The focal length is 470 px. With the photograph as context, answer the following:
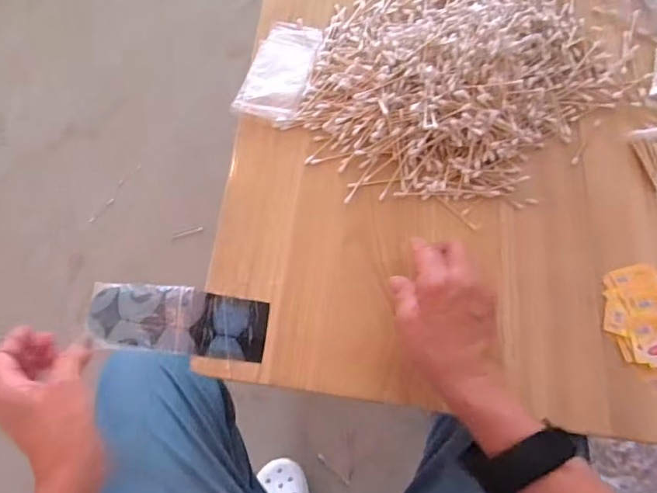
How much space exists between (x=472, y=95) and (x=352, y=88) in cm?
12.7

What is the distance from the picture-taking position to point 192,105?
1.096m

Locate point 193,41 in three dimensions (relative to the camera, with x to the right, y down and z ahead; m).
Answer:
(-0.353, -0.534, 1.183)

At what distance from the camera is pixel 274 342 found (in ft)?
1.504

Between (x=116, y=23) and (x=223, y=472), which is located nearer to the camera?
(x=223, y=472)

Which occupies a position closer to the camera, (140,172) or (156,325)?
(156,325)

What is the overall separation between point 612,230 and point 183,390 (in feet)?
1.594

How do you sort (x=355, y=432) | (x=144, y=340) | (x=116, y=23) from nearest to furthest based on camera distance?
(x=144, y=340)
(x=355, y=432)
(x=116, y=23)

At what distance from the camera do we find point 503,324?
49.2 cm

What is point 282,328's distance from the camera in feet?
1.523

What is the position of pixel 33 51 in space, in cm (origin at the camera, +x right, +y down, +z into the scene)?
(-74.3, -49.1, 109.0)

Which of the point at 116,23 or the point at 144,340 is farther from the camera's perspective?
the point at 116,23

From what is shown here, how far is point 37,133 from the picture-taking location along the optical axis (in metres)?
1.030

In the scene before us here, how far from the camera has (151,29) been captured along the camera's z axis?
3.844ft

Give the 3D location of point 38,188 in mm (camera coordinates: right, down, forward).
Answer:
(-662, -133, 997)

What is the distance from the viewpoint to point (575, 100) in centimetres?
58.2

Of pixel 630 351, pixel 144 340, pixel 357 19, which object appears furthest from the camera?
pixel 357 19

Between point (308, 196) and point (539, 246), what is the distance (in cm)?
24.2

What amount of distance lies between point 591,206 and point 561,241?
0.181 ft

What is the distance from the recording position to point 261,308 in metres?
0.469

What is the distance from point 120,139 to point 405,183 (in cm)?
81.2

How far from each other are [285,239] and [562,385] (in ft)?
0.964

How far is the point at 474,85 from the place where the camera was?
1.717ft
